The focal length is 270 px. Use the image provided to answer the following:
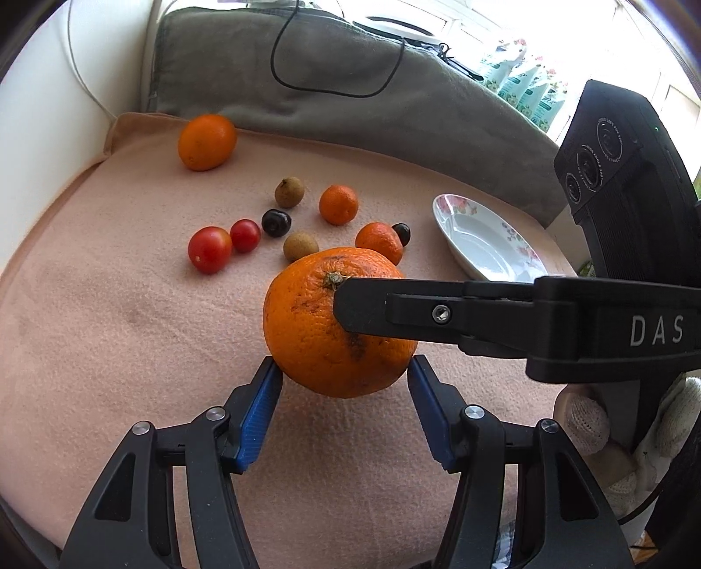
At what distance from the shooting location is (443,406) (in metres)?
0.08

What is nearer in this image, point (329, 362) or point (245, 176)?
point (329, 362)

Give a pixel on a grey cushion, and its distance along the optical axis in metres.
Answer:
(351, 100), 0.287 metres

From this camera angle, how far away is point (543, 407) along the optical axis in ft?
0.57

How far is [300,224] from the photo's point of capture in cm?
23.1

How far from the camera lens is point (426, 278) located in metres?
0.23

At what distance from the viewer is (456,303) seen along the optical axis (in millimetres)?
66

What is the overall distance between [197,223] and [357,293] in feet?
0.57

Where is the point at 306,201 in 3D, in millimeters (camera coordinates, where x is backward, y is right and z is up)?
(-256, -38, 88)

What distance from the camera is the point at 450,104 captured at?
290 mm

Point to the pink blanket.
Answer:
(109, 328)

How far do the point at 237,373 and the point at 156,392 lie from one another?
4.8cm

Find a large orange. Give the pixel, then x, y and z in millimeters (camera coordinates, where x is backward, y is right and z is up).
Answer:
(323,323), at (-97, -8, -12)

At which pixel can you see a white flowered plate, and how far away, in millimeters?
(485, 241), 316 millimeters

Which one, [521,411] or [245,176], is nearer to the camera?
[521,411]

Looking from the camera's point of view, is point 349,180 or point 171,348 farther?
point 349,180

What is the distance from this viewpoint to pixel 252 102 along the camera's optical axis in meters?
0.28

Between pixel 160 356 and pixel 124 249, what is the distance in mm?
100

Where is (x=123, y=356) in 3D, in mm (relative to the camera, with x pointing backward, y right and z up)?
(-111, -126, -37)

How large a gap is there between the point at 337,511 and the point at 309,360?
8.2 cm

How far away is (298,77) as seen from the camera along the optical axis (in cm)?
25.6
